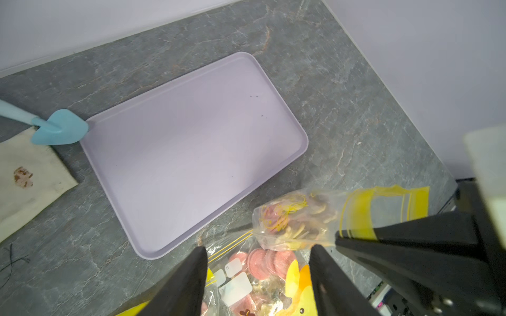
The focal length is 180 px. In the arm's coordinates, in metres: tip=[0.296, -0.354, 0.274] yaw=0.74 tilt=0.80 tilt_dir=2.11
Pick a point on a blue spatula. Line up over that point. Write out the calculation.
Blue spatula: pixel (58, 127)
Spot straight below the gripper: (228, 227)
Error right in the picture: about -0.307 m
Error up in the picture: about 0.162 m
Picture right, in the arm's axes = (cos(yaw), sin(yaw)) = (cos(0.74), sin(0.74)) = (0.738, 0.674)
Picture up, in the arm's axes = (-sin(yaw), cos(yaw)) = (-0.674, 0.738)
Move = error right * picture right + error up * picture up = -0.307 * (0.738, 0.674) + 0.162 * (-0.674, 0.738) = (-0.336, -0.087) m
New position = tip + move = (0.296, -0.354) + (-0.336, -0.087) = (-0.040, -0.441) m
Distance to move = sqrt((-0.336)^2 + (-0.087)^2) = 0.347 m
Lined up before moving (within 0.02 m)? 0.347 >= 0.02, so no
